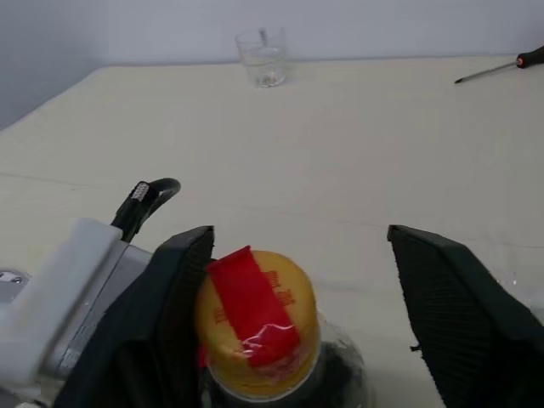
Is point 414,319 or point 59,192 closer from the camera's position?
point 414,319

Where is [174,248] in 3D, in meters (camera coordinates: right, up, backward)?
(-0.022, -0.010, -0.078)

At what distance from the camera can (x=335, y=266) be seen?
0.29 meters

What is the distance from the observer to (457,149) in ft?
1.21

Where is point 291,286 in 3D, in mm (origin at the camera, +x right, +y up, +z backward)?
(5, -19, -77)

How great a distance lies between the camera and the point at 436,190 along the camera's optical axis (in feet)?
1.08

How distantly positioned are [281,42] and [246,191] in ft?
1.10

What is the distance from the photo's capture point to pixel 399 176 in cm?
35.3

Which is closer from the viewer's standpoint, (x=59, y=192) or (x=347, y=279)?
(x=347, y=279)

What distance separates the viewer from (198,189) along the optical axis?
0.40 m

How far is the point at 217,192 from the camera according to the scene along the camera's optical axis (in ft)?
1.26

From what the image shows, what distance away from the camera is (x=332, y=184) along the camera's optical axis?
0.36 meters

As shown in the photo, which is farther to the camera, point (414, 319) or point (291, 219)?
point (291, 219)

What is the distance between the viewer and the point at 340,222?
0.32m

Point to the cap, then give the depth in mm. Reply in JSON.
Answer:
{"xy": [255, 320], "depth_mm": 71}

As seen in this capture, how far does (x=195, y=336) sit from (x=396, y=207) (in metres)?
0.28

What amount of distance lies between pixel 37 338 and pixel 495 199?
0.35 m
